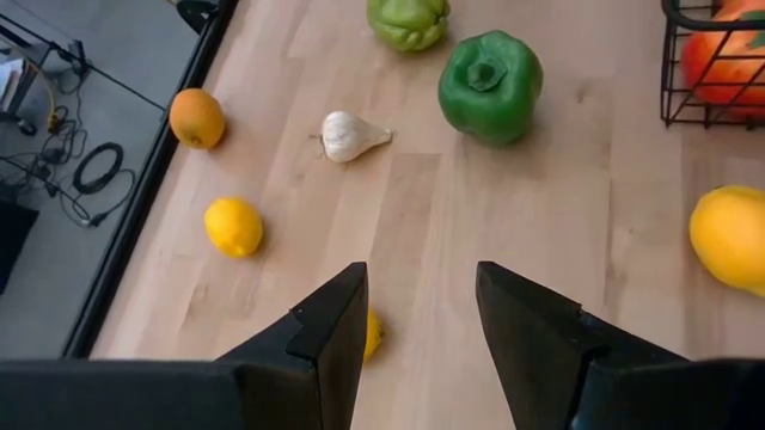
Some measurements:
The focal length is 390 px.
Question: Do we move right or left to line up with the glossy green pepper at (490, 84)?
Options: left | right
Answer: right

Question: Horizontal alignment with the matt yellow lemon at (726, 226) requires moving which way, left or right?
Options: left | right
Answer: right

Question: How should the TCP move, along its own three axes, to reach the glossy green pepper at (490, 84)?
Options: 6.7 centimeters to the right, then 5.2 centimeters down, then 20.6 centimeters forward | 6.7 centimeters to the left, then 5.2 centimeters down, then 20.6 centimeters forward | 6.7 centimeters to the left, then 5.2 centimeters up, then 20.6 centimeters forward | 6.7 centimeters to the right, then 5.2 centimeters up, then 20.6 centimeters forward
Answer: 6.7 centimeters to the right, then 5.2 centimeters up, then 20.6 centimeters forward

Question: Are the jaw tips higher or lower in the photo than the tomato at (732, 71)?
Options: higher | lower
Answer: lower

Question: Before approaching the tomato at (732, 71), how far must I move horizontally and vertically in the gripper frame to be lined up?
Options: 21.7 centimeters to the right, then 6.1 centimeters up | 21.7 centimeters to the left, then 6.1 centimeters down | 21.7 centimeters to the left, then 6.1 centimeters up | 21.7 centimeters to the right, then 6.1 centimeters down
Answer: 21.7 centimeters to the right, then 6.1 centimeters up

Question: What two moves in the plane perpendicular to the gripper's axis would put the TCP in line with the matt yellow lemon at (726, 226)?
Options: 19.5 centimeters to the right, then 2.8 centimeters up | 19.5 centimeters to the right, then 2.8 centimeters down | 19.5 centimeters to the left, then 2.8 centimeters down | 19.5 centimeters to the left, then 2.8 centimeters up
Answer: 19.5 centimeters to the right, then 2.8 centimeters down

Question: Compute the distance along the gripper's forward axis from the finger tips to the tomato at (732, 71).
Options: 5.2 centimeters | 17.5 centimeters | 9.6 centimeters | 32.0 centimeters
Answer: 17.5 centimeters

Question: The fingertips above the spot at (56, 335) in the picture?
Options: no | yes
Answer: yes

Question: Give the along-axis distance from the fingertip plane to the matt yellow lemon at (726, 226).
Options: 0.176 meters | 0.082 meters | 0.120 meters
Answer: 0.120 meters

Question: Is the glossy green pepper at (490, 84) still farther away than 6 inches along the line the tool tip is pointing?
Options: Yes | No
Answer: Yes

